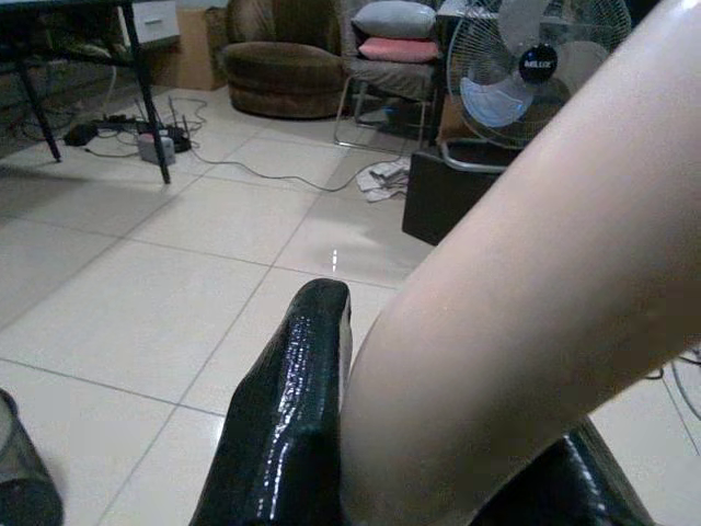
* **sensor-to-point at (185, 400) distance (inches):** 34.8
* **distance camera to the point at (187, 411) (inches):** 34.0
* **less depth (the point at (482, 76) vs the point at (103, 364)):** point at (103, 364)
